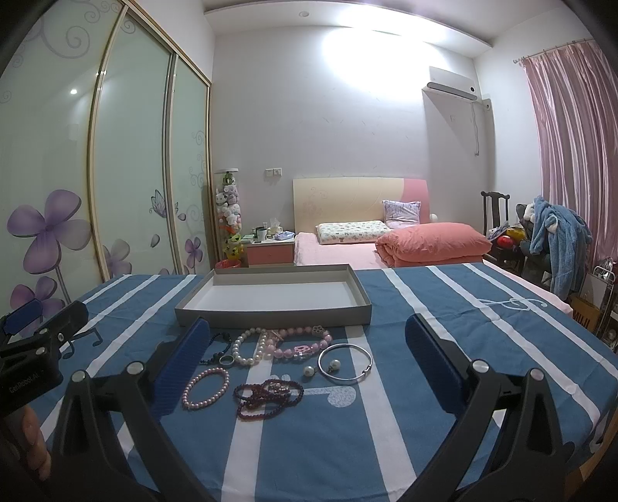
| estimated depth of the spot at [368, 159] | 235.6 cm |
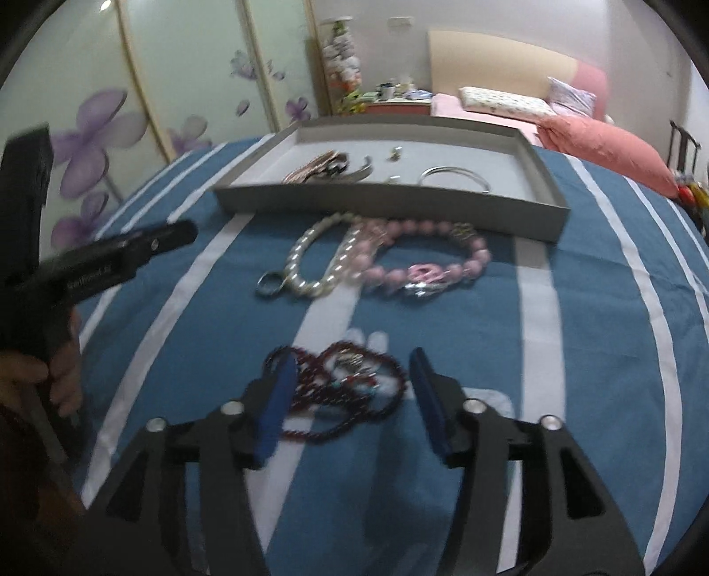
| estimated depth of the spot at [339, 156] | 28.9 cm |
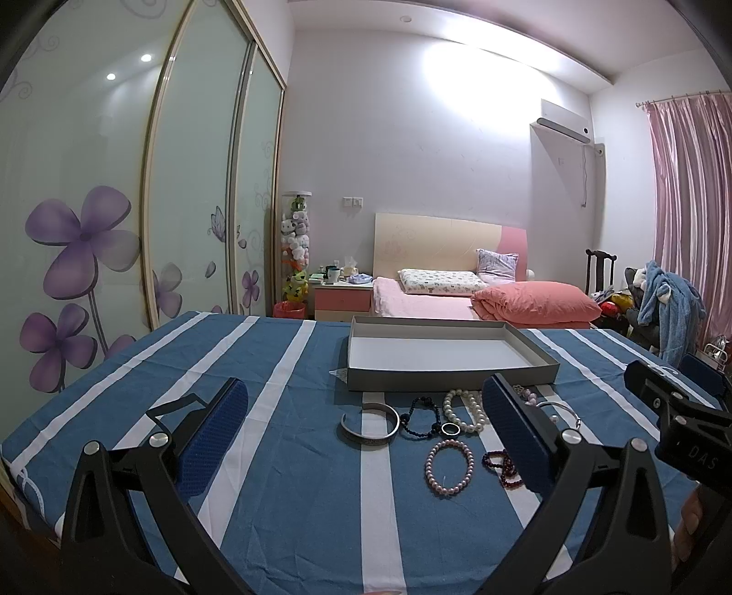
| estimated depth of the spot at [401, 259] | 241.4 cm |
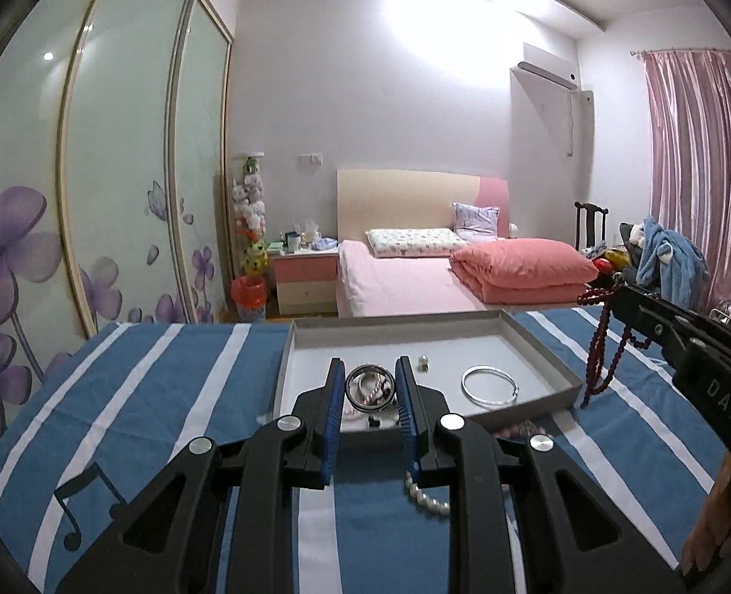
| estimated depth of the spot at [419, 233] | 215.2 cm |
